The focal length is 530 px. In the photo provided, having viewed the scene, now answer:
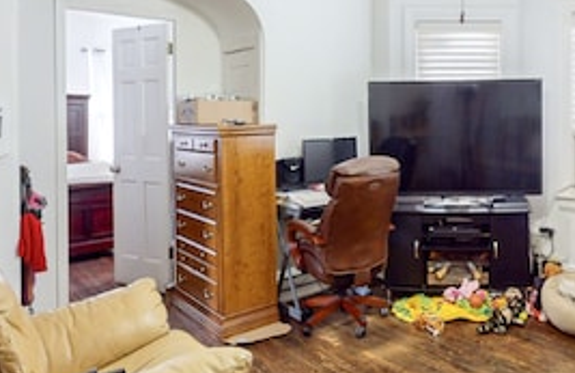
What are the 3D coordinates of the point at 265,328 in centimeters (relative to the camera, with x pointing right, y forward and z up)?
(-6, 359, -86)

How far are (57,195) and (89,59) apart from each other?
3005 millimetres

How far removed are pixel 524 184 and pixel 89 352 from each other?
280 centimetres

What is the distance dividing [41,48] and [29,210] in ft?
3.77

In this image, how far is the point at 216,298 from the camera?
11.8ft

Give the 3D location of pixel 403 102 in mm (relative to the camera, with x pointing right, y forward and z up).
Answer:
(892, 3860, 633)

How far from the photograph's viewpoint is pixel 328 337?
338 centimetres

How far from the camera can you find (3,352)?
1647 mm

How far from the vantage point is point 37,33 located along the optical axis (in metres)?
4.08

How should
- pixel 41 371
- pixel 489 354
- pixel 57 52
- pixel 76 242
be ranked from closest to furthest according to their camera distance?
pixel 41 371
pixel 489 354
pixel 57 52
pixel 76 242

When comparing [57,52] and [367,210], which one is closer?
[367,210]

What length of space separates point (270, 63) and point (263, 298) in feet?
5.39

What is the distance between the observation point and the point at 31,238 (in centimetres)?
354

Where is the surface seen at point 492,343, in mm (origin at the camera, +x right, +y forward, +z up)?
(1213, 3013, -926)

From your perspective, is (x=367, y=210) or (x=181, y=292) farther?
(x=181, y=292)

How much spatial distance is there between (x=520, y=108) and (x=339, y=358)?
6.83ft

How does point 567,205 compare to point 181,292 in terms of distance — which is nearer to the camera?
point 567,205

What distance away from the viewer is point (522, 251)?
3.49 m

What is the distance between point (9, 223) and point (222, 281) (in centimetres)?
119

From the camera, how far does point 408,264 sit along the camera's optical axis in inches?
149

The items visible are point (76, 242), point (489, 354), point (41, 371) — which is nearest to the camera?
point (41, 371)

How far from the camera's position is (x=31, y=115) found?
4.18 m

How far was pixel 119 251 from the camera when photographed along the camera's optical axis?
4.93m
